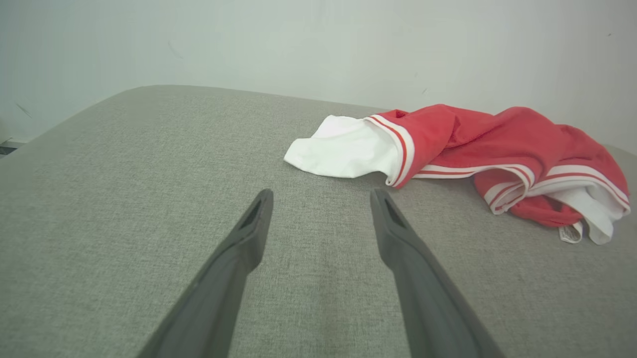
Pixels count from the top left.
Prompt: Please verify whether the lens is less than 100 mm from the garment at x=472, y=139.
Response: no

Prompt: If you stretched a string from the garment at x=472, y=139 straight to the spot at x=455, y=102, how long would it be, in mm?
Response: 451 mm

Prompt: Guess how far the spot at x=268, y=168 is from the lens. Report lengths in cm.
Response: 24.1 cm

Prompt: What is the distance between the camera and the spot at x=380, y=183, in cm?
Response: 24.2 cm

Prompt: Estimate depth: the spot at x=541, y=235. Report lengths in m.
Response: 0.219 m

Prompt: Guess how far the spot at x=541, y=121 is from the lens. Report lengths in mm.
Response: 230 mm

